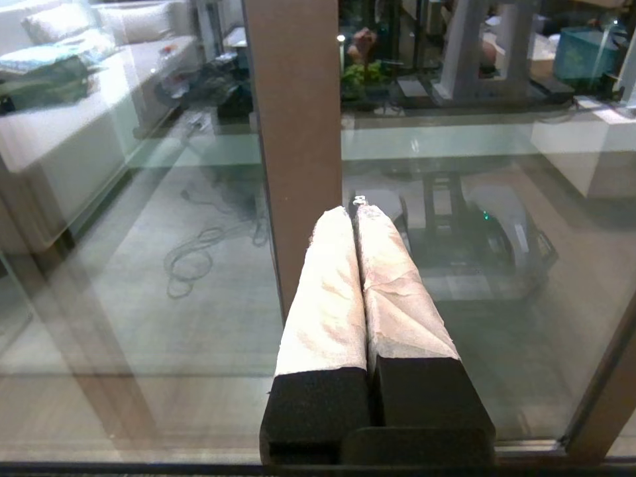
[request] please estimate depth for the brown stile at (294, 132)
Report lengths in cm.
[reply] 45.1
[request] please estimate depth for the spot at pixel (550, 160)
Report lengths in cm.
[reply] 52.4
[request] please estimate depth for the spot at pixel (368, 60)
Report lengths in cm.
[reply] 44.4
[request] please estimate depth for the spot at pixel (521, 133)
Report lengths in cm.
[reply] 50.5
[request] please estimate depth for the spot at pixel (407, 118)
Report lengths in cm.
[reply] 49.1
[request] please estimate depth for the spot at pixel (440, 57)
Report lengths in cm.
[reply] 44.9
